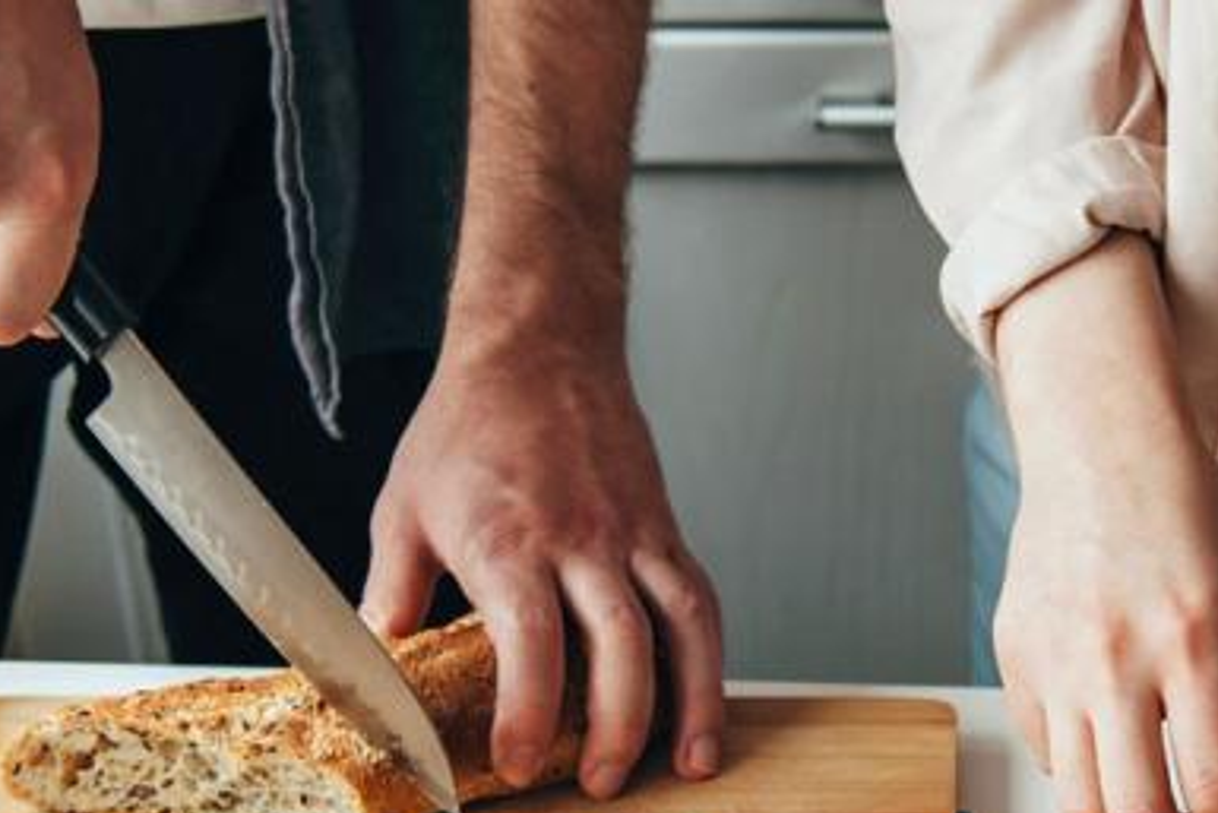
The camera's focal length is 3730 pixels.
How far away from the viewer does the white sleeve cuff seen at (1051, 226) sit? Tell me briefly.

The depth is 115.7 centimetres.

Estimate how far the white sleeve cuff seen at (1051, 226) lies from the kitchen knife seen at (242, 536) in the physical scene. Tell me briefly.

Approximately 27.0 centimetres.

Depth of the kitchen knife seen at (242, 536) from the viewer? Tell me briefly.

About 118.4 centimetres.

